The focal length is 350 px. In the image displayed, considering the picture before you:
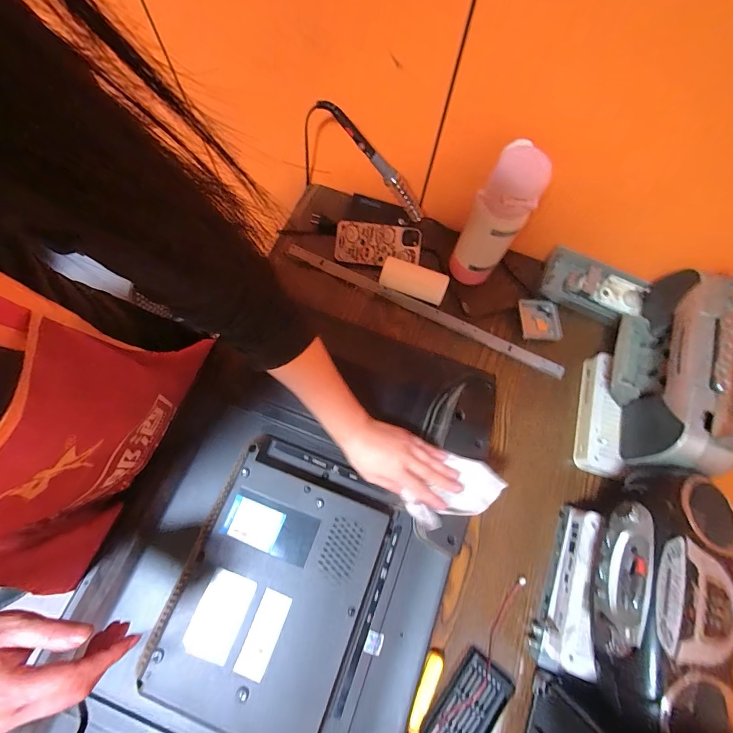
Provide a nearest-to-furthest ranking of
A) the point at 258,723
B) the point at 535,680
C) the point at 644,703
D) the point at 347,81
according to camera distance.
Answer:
the point at 644,703 → the point at 258,723 → the point at 535,680 → the point at 347,81

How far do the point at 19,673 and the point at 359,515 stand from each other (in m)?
0.29

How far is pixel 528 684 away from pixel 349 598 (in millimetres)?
258

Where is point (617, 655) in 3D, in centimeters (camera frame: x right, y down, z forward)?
(24.7, 28.4, 34.1)

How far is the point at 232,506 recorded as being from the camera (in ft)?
1.38

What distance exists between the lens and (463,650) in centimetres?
43.8

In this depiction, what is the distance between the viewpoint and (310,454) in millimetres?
470

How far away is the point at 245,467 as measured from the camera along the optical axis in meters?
0.43

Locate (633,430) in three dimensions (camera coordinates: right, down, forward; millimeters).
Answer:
(459, 109, 596)

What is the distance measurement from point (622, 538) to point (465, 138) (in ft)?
1.79

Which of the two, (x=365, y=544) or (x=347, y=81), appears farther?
(x=347, y=81)

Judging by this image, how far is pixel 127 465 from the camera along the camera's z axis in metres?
0.40

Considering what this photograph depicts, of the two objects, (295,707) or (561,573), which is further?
(561,573)

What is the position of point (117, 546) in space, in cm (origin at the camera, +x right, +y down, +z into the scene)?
(-32.3, 23.3, 45.0)

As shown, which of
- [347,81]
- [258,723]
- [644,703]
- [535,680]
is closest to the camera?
[644,703]

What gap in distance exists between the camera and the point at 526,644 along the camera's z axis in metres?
0.45

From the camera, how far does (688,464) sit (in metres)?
0.40

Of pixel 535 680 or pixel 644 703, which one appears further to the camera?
pixel 535 680

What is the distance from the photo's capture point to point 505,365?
561 millimetres

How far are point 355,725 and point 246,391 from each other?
0.41 meters

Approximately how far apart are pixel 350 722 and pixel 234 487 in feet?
0.94

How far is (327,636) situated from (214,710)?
133 mm

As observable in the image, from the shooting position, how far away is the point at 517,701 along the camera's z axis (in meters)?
0.43
